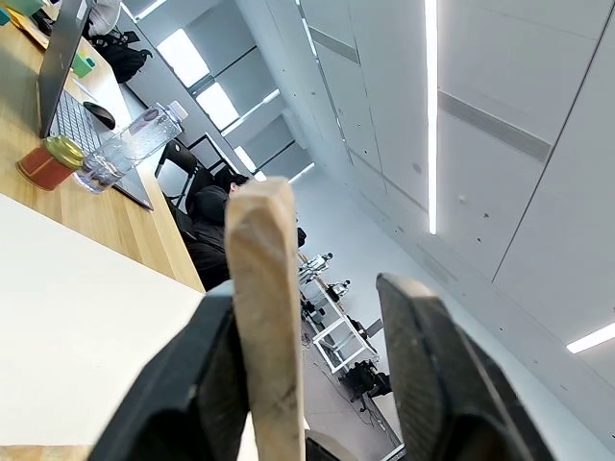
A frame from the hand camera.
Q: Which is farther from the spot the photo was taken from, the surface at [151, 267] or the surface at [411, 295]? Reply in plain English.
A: Of the pair the surface at [151, 267] and the surface at [411, 295], the one farther out is the surface at [151, 267].
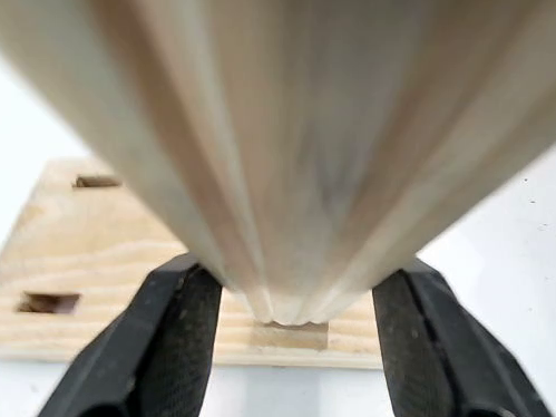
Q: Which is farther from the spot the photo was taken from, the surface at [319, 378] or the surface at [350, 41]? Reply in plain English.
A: Of the pair the surface at [319, 378] and the surface at [350, 41], the one farther out is the surface at [319, 378].
